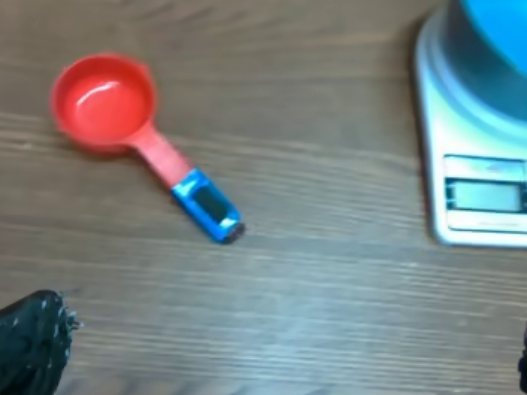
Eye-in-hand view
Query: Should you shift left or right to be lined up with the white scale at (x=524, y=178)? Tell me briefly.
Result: From what I can see, right.
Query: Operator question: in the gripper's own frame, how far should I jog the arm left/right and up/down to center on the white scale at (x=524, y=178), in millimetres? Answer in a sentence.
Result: It's 161 millimetres right and 104 millimetres down.
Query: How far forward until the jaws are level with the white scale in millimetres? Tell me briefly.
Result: Around 240 millimetres forward.
